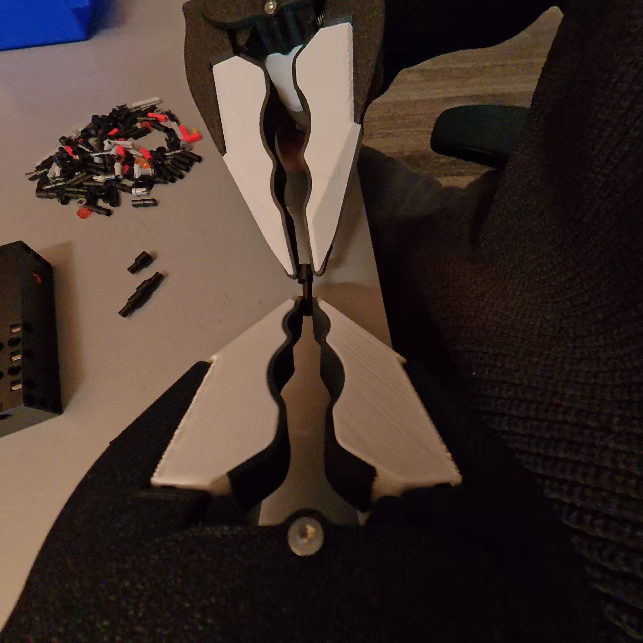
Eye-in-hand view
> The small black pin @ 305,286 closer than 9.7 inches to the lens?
Yes
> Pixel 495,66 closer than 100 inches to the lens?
Yes
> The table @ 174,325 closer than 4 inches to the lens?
No
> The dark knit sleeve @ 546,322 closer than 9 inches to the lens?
Yes
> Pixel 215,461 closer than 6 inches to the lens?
Yes
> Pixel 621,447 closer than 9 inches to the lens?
Yes
